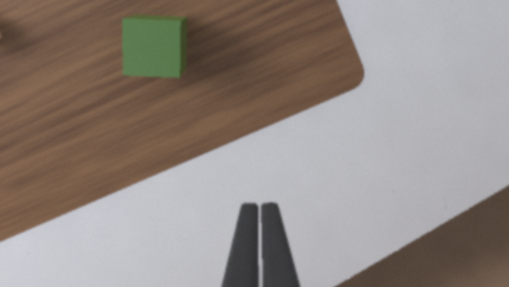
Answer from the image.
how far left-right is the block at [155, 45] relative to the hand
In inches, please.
3.1 inches to the left
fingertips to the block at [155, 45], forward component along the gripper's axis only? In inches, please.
10.0 inches
